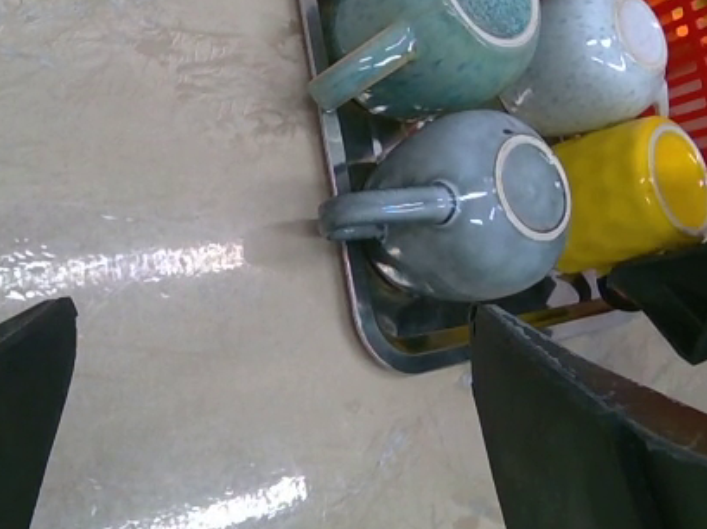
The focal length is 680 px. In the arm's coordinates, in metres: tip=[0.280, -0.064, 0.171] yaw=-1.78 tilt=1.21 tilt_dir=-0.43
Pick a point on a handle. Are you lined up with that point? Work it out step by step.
Handle: pixel (351, 216)
Where the gripper would land if lowered vertically: (91, 364)
Gap right in the picture ≈ 0.096 m
Gap up in the picture ≈ 0.065 m
Picture right, in the arm's axes = (cos(yaw), sin(yaw)) = (cos(-1.78), sin(-1.78)) = (-0.208, -0.978)
Picture up, in the arm's axes = (-sin(yaw), cos(yaw)) = (0.978, -0.208)
Move = gap right × picture right + gap up × picture up = 0.096 × (-0.208, -0.978) + 0.065 × (0.978, -0.208) = (0.044, -0.107) m
Goal = tip + move = (0.280, -0.064) + (0.044, -0.107) = (0.324, -0.171) m
Distance to move = √(0.044² + (-0.107)²) = 0.116 m
Lined up (within 0.02 m)? 0.116 ≥ 0.02, so no
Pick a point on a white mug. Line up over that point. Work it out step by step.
White mug: pixel (593, 76)
Where the gripper would land if lowered vertically: (91, 364)
Gap right in the picture ≈ 0.257 m
Gap up in the picture ≈ 0.170 m
Picture right, in the arm's axes = (cos(yaw), sin(yaw)) = (cos(-1.78), sin(-1.78)) = (-0.208, -0.978)
Picture up, in the arm's axes = (-sin(yaw), cos(yaw)) = (0.978, -0.208)
Move = gap right × picture right + gap up × picture up = 0.257 × (-0.208, -0.978) + 0.170 × (0.978, -0.208) = (0.113, -0.287) m
Goal = tip + move = (0.280, -0.064) + (0.113, -0.287) = (0.393, -0.351) m
Distance to move = √(0.113² + (-0.287)²) = 0.308 m
Lined up to begin with (within 0.02 m)? 0.308 ≥ 0.02, so no
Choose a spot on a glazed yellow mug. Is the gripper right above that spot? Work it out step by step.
Glazed yellow mug: pixel (638, 180)
Where the gripper would land if lowered vertically: (91, 364)
Gap right in the picture ≈ 0.274 m
Gap up in the picture ≈ 0.106 m
Picture right, in the arm's axes = (cos(yaw), sin(yaw)) = (cos(-1.78), sin(-1.78)) = (-0.208, -0.978)
Picture up, in the arm's axes = (-sin(yaw), cos(yaw)) = (0.978, -0.208)
Move = gap right × picture right + gap up × picture up = 0.274 × (-0.208, -0.978) + 0.106 × (0.978, -0.208) = (0.047, -0.290) m
Goal = tip + move = (0.280, -0.064) + (0.047, -0.290) = (0.327, -0.354) m
Distance to move = √(0.047² + (-0.290)²) = 0.294 m
Lined up (within 0.02 m)? 0.294 ≥ 0.02, so no
